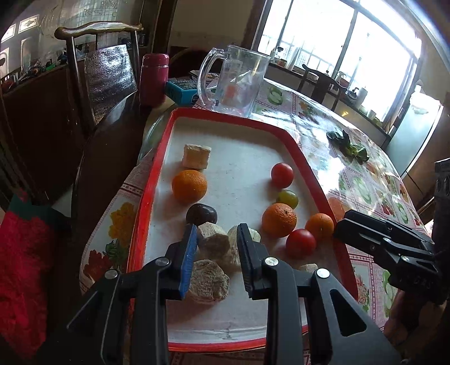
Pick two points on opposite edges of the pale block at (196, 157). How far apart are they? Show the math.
Real span ≈ 3.0 cm
Edge pixels: (183, 155), (208, 159)
Apparent span = sqrt((208 - 183)^2 + (159 - 155)^2) = 25 px
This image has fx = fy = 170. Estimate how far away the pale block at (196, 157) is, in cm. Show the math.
Distance = focal length * real span / apparent span = 170 * 3.0 / 25 = 20.4 cm
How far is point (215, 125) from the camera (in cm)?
27.7
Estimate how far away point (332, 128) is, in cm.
44.2
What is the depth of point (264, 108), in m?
0.40
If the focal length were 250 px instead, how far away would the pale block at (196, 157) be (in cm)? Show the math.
Distance = focal length * real span / apparent span = 250 * 3.0 / 25 = 30.0 cm
